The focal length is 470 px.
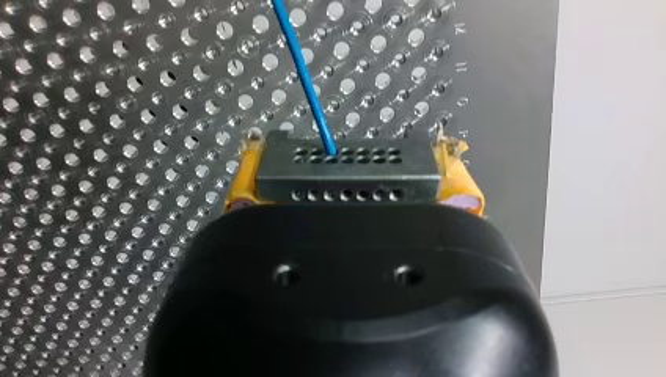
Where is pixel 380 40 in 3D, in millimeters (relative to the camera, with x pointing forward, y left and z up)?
(254, -26, 83)

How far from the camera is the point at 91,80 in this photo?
0.273 m

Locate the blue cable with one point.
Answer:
(305,74)

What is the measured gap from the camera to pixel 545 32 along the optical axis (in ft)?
0.812

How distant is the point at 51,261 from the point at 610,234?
3.841 feet

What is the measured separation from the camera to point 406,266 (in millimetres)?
78

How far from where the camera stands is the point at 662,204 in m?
1.081

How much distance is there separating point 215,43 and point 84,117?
0.319 ft

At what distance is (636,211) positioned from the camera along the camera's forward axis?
3.581 ft

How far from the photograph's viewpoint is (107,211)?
1.055ft

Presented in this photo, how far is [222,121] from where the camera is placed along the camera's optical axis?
0.927 feet

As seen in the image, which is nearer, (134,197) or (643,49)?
(134,197)

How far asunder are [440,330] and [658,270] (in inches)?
54.36

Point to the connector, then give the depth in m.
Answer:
(346,179), 0.120 m

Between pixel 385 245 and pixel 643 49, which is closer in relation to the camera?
pixel 385 245

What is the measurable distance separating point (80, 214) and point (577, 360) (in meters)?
1.096

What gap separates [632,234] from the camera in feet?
3.693

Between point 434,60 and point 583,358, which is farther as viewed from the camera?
point 583,358

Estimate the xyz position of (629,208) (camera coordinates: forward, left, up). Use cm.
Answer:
(108.9, -68.5, -3.4)
